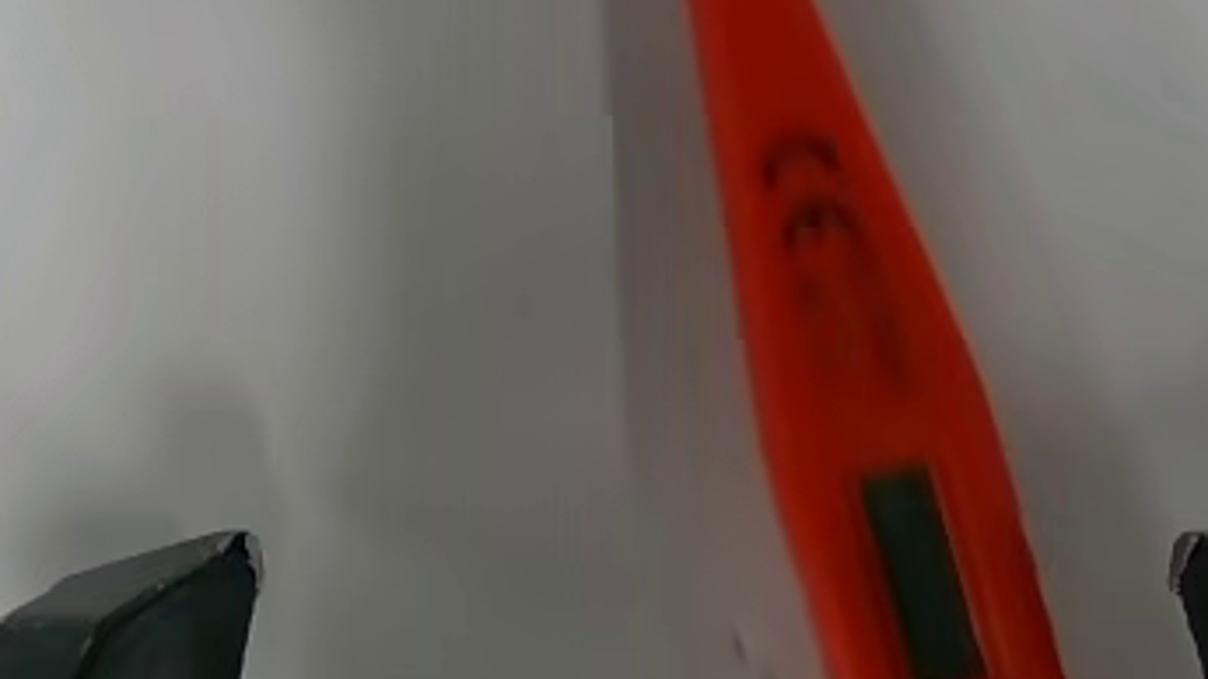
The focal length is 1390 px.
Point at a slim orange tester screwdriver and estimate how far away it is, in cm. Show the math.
Position in the image: (894, 512)
Edges: (762, 433), (975, 375)
Size in pixels = sqrt((975 - 762)^2 + (433 - 375)^2) = 221 px
Real size ≈ 1.6 cm
Distance = focal length * real size / size in pixels = 1390 * 1.6 / 221 = 10.1 cm
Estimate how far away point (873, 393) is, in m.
0.098
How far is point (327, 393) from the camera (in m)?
0.102
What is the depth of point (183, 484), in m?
0.103
